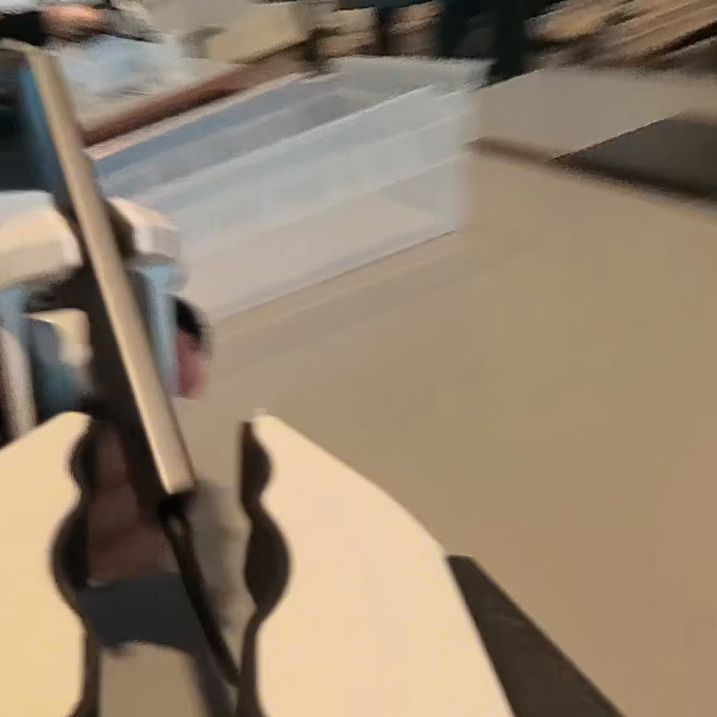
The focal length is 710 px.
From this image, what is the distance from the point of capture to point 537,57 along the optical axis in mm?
4168

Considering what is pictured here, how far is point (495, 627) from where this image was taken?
3.46 inches

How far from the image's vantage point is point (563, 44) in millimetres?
4260

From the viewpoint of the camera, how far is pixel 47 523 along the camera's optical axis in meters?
0.09

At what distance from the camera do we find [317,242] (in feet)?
1.68

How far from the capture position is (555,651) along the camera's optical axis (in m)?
0.09

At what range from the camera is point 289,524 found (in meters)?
0.10

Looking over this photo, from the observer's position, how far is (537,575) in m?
0.27

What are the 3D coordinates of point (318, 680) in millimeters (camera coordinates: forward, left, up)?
(74, 5, -35)

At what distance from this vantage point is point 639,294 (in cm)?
43.8
